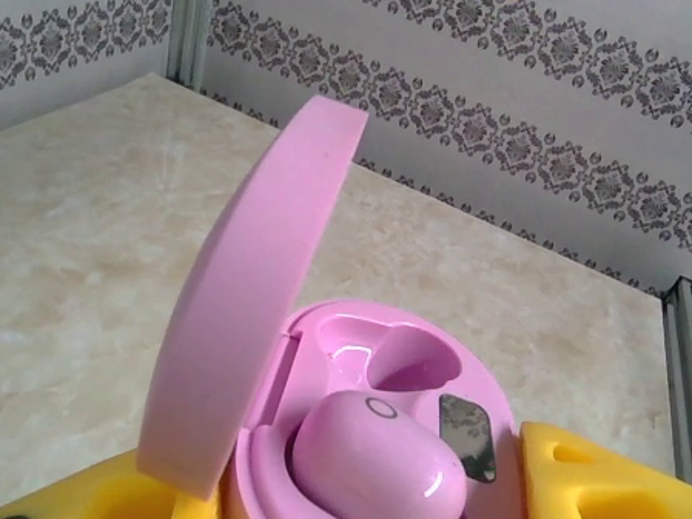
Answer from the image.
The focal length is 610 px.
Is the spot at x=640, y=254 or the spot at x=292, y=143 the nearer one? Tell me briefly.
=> The spot at x=292, y=143, by the look of it.
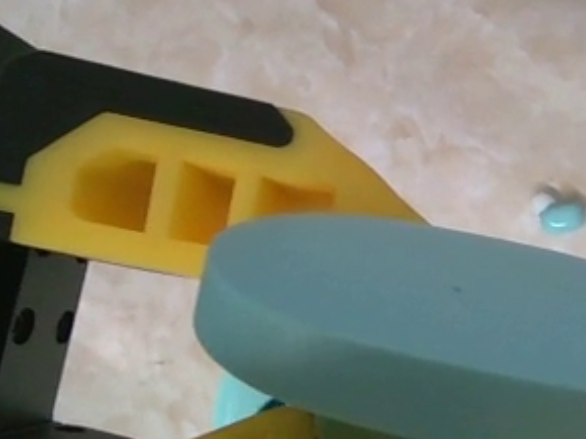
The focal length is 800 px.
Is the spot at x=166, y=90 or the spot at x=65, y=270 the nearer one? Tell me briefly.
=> The spot at x=166, y=90, by the look of it.
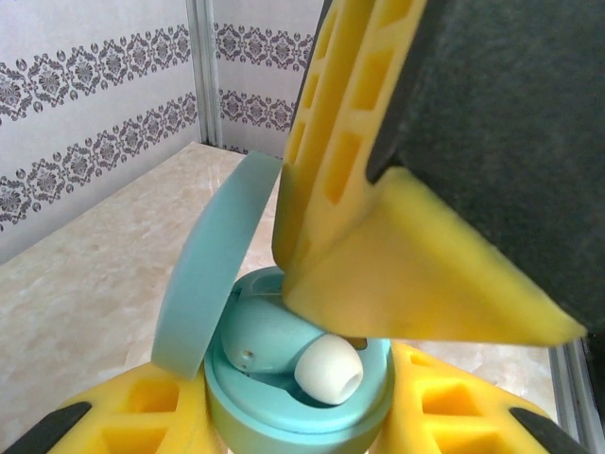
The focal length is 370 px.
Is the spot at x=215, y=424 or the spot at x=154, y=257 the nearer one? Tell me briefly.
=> The spot at x=215, y=424, by the look of it.
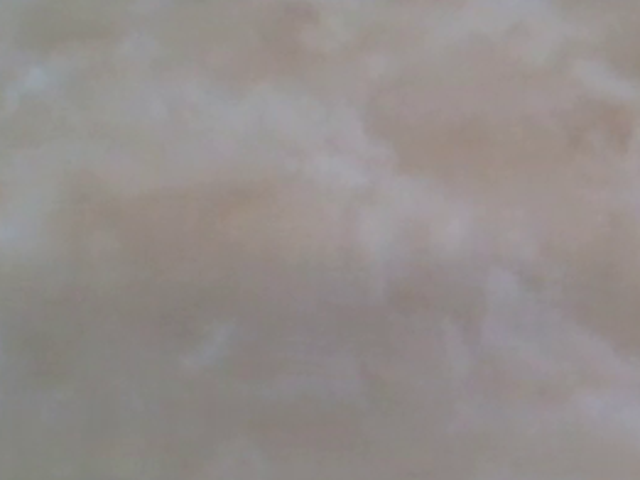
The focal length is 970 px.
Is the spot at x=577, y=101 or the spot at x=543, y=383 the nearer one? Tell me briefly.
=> The spot at x=543, y=383, by the look of it.
